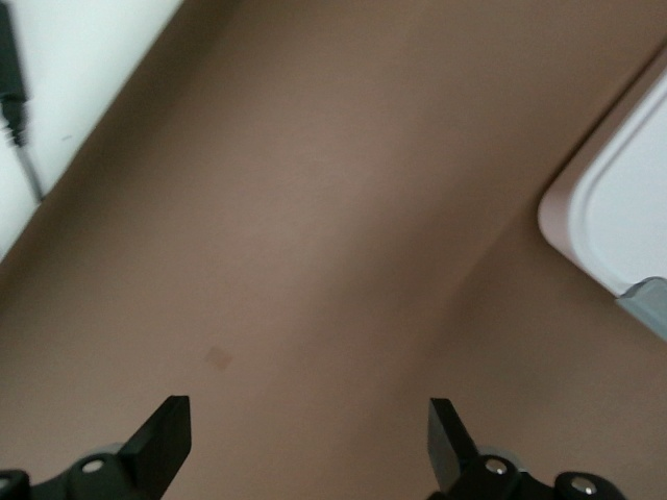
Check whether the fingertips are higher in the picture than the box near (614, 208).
No.
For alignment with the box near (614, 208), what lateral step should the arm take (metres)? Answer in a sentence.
In the left-right direction, the box near (614, 208) is displaced from the claw by 0.232 metres right.
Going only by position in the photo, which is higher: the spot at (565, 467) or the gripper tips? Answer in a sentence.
The gripper tips are higher in the photo.
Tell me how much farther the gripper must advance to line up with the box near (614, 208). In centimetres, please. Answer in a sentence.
The forward distance from the fingertips along the approach axis to the box near (614, 208) is 16.5 centimetres.
